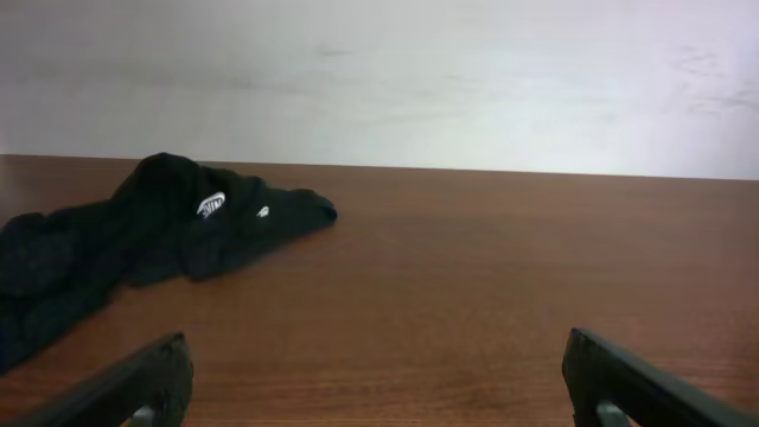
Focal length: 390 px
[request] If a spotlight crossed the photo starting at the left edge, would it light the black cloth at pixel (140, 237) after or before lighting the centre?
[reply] before
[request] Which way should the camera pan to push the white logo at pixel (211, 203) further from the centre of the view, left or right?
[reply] right
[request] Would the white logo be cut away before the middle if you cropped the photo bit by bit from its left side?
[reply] yes
